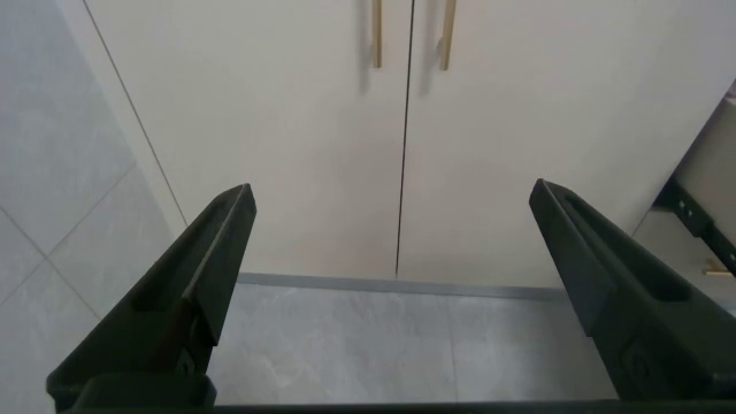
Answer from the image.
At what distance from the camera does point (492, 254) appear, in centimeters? Approximately 66.4 centimeters.
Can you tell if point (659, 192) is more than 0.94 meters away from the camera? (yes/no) No.
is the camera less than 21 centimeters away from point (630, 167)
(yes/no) No.
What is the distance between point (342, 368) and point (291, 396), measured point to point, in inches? Somewhere around 4.2 inches.
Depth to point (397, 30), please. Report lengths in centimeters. Around 42.1 centimeters.
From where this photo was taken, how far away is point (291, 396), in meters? It's about 0.698 meters away.
